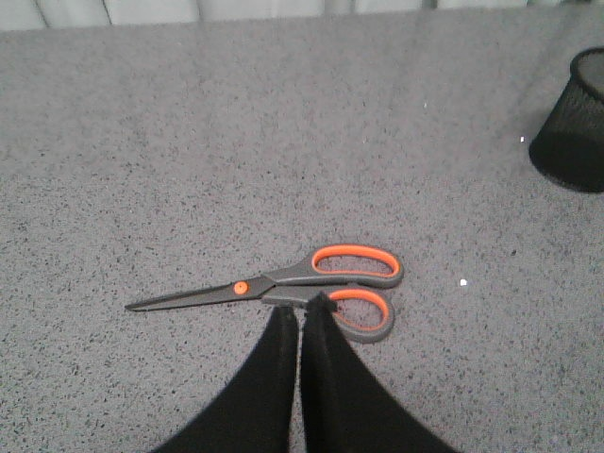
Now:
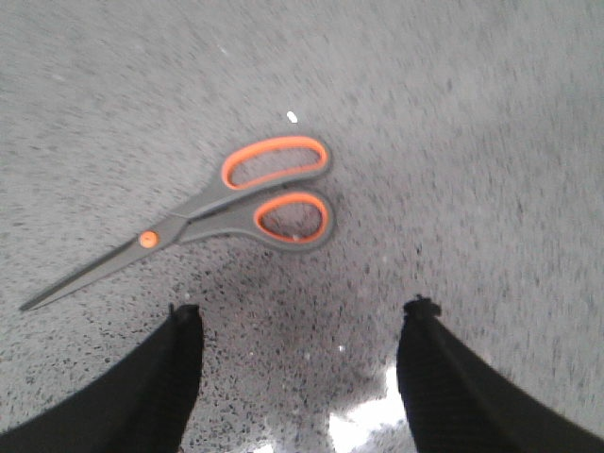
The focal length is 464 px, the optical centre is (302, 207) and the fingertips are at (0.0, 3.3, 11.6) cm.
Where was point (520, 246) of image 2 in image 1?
[557, 403]
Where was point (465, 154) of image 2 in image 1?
[519, 309]
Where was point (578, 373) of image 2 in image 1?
out of view
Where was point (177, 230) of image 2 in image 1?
[264, 289]
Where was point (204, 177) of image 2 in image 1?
[296, 258]
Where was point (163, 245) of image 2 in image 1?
[249, 297]
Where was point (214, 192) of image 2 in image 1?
[301, 270]
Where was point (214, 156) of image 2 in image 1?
[308, 246]
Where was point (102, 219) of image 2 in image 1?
[211, 264]
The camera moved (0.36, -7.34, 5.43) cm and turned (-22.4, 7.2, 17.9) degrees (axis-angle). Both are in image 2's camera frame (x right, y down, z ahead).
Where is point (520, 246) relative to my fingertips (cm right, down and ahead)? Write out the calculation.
Match in image 1: (557, 403)
Lens distortion: small
With the camera's turn undone = (557, 403) rotated by (22.4, -7.2, -17.9) degrees = (491, 140)
Shift in y = 140 - 246 = -106 px
Pixels from centre = 140 - 207 = -67 px
Depth = (focal length · move down - pixels from centre · move ahead) / shift = (464 · (-7.34) - (-67) · 5.43) / (-106) = (-3405.76 - (-363.81)) / (-106) = -3041.95 / (-106) = 28.7 cm
Right of the camera = (x - centre x) · depth / focal length = (520 - 302) · 28.7 / 464 = 13.5 cm
Down from the camera = (y - centre y) · depth / focal length = (246 - 207) · 28.7 / 464 = 2.4 cm
Offset = (right, down, depth) - fingertips = (13.5, 2.4, 28.7) - (0.0, 3.3, 11.6) = (13.5, -0.9, 17.1) cm
Between the fingers? no
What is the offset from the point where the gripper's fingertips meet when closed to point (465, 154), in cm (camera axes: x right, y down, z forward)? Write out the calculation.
Match in image 1: (519, 309)
Lens distortion: small
With the camera's turn undone = (519, 309) rotated by (22.4, -7.2, -17.9) degrees = (447, 66)
Shift in y = 66 - 154 = -88 px
Pixels from centre = 66 - 207 = -141 px
Depth = (focal length · move down - pixels from centre · move ahead) / shift = (464 · (-7.34) - (-141) · 5.43) / (-88) = (-3405.76 - (-765.63)) / (-88) = -2640.13 / (-88) = 30.0 cm
Right of the camera = (x - centre x) · depth / focal length = (465 - 302) · 30.0 / 464 = 10.5 cm
Down from the camera = (y - centre y) · depth / focal length = (154 - 207) · 30.0 / 464 = -3.4 cm
Offset = (right, down, depth) - fingertips = (10.5, -3.4, 30.0) - (0.0, 3.3, 11.6) = (10.5, -6.7, 18.4) cm
Between the fingers? no
